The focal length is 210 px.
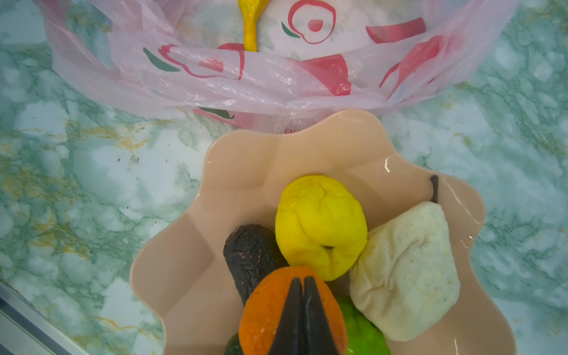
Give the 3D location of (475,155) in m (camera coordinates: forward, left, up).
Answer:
(0.200, -0.197, 0.021)

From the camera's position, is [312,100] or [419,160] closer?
[312,100]

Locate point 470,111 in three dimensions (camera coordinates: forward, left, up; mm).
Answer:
(201, -195, 65)

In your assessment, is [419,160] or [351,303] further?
[419,160]

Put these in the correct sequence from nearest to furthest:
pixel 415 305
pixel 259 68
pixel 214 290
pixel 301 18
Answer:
pixel 415 305 < pixel 259 68 < pixel 214 290 < pixel 301 18

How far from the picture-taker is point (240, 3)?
0.661 feet

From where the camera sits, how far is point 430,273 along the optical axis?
0.416 ft

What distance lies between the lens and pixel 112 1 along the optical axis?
0.511 ft

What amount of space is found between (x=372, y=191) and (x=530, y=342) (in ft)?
0.71

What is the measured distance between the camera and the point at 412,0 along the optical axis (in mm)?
207

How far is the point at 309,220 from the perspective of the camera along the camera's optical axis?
131 millimetres

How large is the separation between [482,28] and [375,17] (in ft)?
0.37

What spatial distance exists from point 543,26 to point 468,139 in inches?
5.84

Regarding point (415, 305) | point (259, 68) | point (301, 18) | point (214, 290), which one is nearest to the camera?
point (415, 305)

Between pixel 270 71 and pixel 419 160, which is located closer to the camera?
pixel 270 71

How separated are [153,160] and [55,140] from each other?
9.7 cm

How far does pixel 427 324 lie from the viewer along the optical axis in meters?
0.12

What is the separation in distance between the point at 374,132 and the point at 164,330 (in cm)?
20.0

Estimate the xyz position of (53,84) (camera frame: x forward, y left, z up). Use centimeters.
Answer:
(22.6, 22.9, 8.7)

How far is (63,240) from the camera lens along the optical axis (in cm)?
22.1

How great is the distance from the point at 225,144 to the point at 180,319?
12.6cm

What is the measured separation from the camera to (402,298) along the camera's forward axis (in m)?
0.13

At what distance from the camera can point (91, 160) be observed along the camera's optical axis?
0.22 meters
